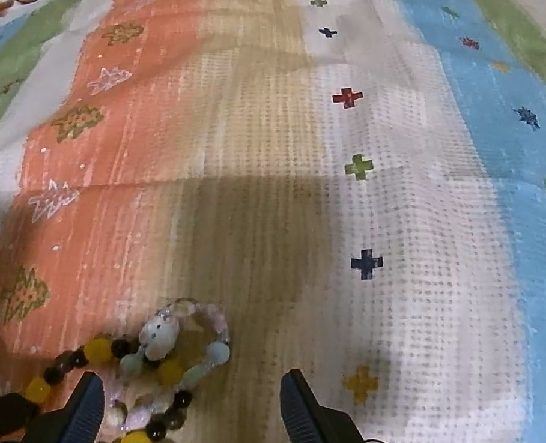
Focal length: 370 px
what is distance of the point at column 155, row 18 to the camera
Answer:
About 12.9 in
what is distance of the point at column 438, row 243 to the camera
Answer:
About 6.9 in
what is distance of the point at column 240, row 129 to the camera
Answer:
About 8.9 in
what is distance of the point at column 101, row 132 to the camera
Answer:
About 9.4 in
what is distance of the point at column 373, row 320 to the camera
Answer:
About 6.3 in
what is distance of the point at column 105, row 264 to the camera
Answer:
About 7.2 in
